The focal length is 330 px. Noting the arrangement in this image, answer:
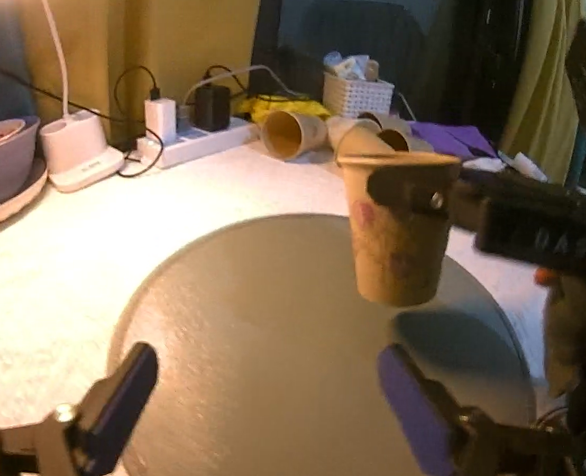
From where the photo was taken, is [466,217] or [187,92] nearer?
[466,217]

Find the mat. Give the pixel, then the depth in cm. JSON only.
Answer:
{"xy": [268, 397], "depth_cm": 16.9}

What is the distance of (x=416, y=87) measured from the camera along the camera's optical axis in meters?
0.934

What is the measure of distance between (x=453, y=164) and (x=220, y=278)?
184mm

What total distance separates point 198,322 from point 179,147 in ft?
0.932

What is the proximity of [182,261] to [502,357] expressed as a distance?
27.6 centimetres

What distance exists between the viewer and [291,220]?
0.324 m

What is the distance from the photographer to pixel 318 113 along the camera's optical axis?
51.3 cm

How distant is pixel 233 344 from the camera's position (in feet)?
0.645

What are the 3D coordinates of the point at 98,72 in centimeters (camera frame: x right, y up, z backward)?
(-25.4, 23.0, -33.7)

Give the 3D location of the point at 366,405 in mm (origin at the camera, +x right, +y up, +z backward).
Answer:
(46, -98, -171)

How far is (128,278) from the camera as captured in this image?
9.16 inches

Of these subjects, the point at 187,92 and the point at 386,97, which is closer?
the point at 187,92

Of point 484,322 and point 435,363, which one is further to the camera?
point 484,322

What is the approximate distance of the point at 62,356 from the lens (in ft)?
0.532

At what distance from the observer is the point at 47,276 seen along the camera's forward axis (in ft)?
0.704

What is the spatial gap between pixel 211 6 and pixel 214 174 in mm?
259

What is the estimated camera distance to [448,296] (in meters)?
0.258
